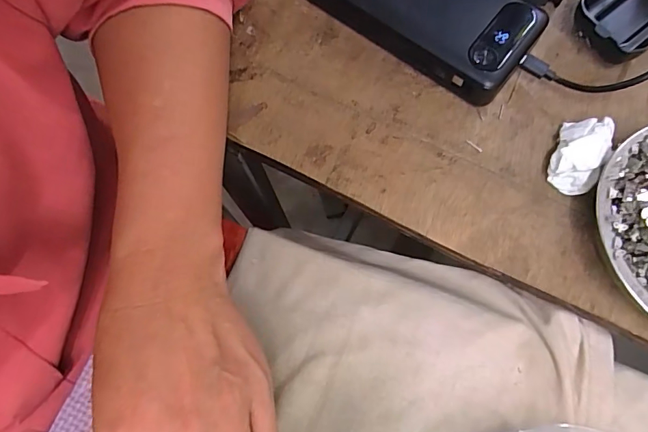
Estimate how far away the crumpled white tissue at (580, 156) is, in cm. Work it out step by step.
Opposite edges: (593, 117), (567, 196)
True size: about 4.8 cm
Apparent size = sqrt((593 - 567)^2 + (196 - 117)^2) = 83 px
Focal length: about 450 px
Distance = focal length * true size / apparent size = 450 * 4.8 / 83 = 26.0 cm
